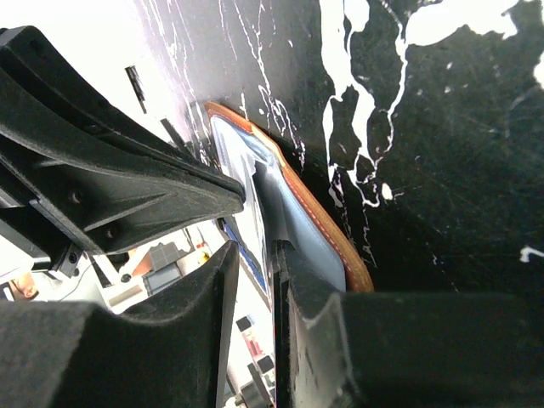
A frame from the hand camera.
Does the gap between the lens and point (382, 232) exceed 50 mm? yes
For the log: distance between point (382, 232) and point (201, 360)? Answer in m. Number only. 0.060
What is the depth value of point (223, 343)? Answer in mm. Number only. 108
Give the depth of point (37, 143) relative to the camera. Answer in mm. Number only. 125
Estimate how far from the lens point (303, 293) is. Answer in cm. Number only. 8.3
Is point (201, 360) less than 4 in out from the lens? yes
